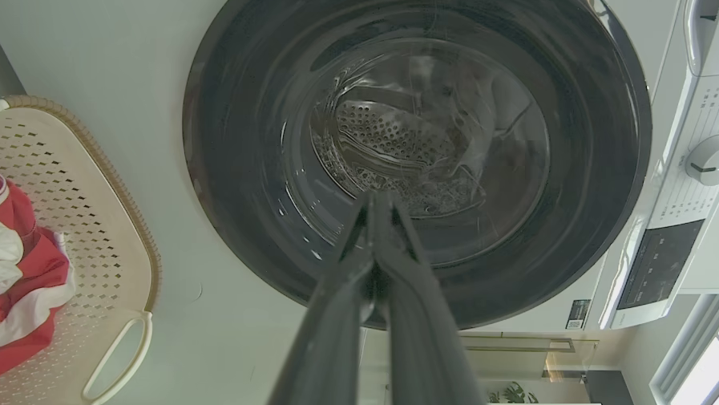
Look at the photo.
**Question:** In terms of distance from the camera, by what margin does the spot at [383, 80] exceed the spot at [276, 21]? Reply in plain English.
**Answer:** Something like 7.8 cm.

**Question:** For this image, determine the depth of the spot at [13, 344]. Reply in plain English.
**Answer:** 42.0 cm or so.

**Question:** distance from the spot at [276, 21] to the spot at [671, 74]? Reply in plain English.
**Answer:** Somewhere around 39.7 cm.

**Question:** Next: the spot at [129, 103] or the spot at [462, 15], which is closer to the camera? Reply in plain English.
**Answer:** The spot at [462, 15], by the look of it.

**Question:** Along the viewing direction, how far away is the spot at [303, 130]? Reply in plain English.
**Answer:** 46.8 cm or so.

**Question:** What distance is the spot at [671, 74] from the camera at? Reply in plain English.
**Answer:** Maybe 37.3 cm.

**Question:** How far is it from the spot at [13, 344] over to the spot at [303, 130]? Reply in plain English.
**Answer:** It's about 39.3 cm.

